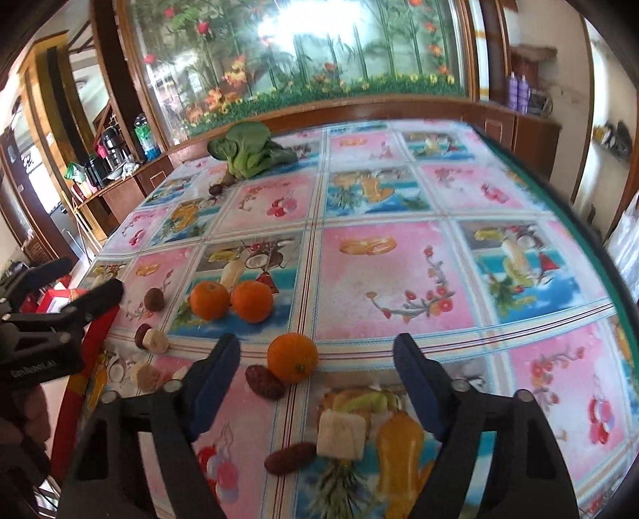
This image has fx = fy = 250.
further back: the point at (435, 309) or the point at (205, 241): the point at (205, 241)
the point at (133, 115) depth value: 98.9 cm
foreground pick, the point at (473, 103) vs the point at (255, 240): the point at (255, 240)
